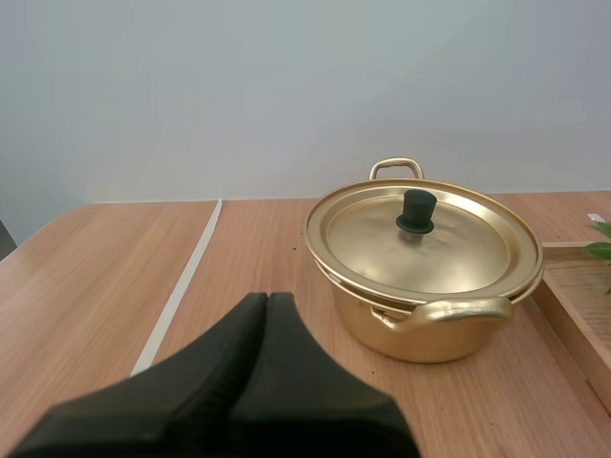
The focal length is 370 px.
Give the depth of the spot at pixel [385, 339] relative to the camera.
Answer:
25.4 centimetres
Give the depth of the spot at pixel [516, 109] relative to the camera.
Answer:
43.0 centimetres
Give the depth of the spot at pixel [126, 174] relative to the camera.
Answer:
49.4 centimetres
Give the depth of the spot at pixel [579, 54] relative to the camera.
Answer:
39.7 centimetres
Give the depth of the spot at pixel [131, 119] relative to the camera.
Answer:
45.3 centimetres
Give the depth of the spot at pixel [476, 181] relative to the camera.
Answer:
48.1 centimetres
